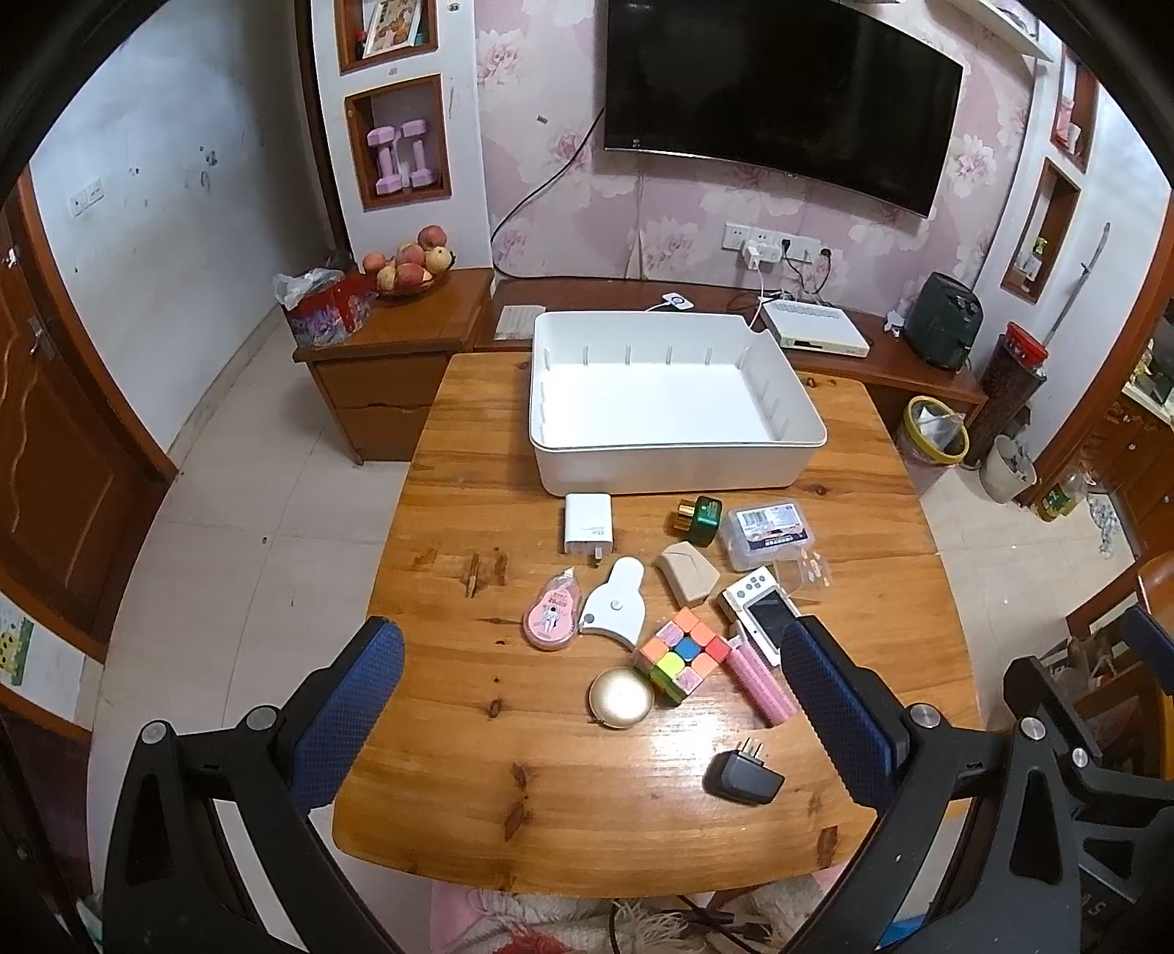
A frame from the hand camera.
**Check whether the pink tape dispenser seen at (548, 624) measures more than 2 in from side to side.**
no

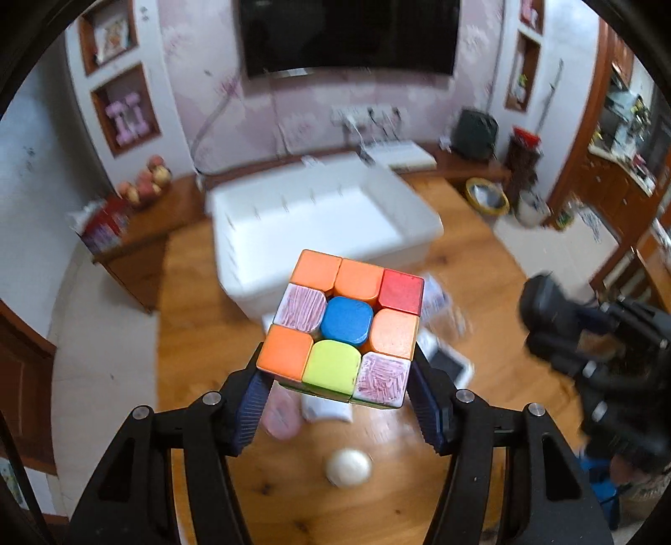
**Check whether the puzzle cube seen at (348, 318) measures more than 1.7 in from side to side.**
no

